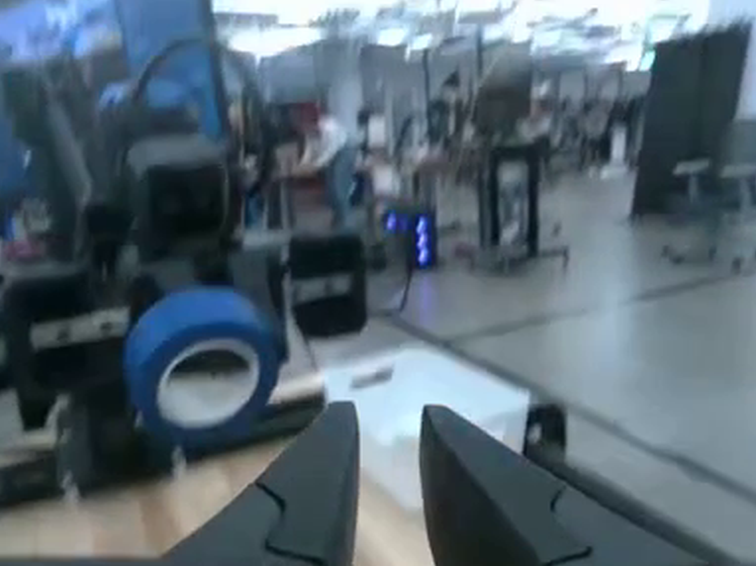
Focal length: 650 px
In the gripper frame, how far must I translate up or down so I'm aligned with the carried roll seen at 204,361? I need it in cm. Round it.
Down: 5 cm
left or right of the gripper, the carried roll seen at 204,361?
Left
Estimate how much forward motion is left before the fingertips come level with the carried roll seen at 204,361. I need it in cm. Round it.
14 cm
